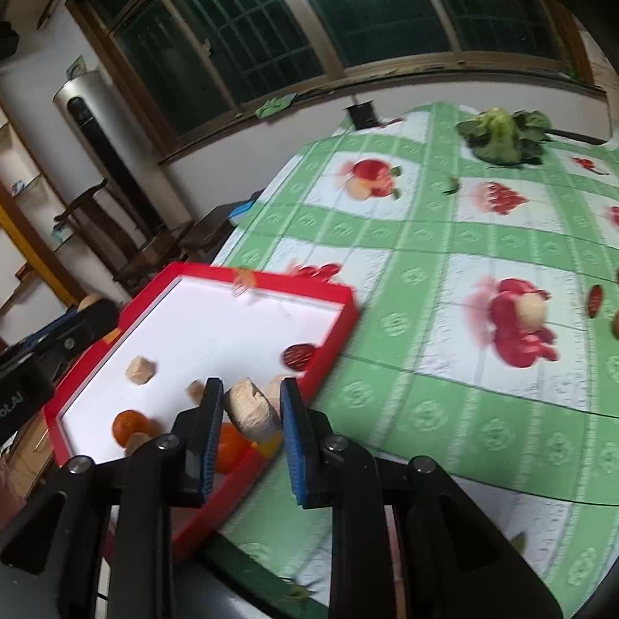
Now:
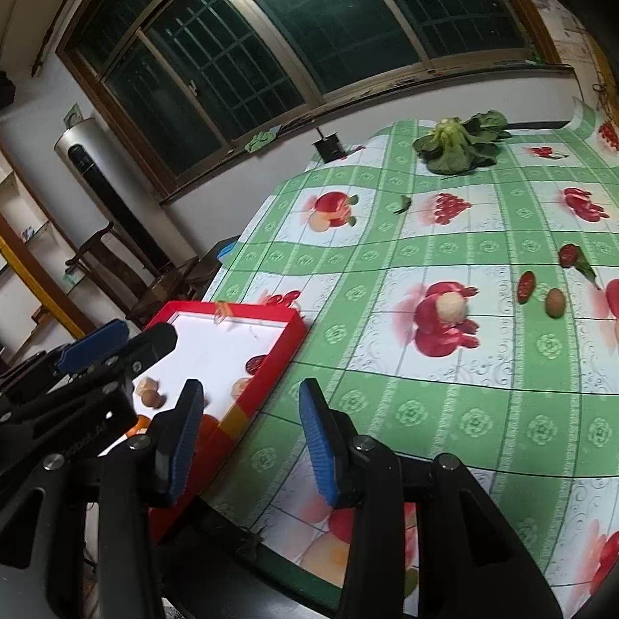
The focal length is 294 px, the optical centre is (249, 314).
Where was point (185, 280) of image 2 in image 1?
[178, 244]
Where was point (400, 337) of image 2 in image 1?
[476, 337]
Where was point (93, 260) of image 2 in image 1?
[83, 217]
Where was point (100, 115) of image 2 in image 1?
[105, 69]
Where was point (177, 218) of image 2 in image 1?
[175, 180]
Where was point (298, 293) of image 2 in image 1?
[338, 268]
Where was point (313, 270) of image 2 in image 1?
[354, 242]
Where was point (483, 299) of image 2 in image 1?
[555, 306]
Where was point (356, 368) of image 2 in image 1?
[428, 371]
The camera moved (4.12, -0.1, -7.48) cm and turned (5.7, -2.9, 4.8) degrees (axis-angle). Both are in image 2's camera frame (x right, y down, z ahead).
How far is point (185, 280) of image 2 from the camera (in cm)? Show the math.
Match in image 1: (178, 244)
Lens distortion: small
With the camera's turn undone = (178, 244) rotated by (-5.7, 2.9, -4.8) degrees = (190, 280)
Shift in x = 190 - 185 = 5 px, too small to triangulate
Depth ≈ 160.2 cm
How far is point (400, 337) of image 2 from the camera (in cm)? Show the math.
Match in image 1: (476, 337)
Lens distortion: too large to triangulate
Depth ≈ 22.5 cm
